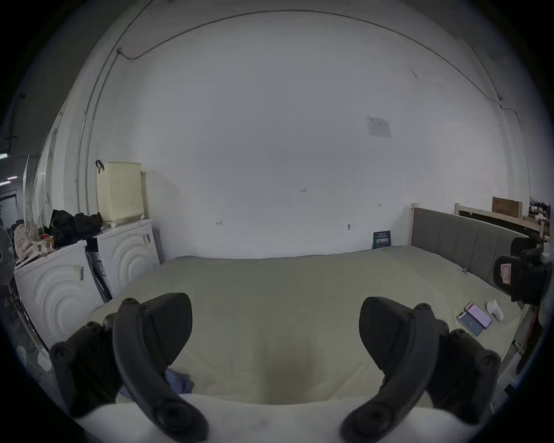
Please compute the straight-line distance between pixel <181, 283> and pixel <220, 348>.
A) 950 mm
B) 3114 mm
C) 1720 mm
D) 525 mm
D
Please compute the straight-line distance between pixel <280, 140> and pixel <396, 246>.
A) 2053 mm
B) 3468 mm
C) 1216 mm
C
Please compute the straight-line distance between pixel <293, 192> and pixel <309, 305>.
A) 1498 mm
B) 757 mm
B
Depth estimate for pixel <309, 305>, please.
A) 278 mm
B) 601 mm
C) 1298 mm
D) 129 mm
B
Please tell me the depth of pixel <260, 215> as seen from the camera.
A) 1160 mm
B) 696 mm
A
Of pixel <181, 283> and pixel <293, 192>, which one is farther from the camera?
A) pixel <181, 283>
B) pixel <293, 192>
B
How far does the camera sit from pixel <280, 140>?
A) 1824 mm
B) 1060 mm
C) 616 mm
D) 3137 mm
B
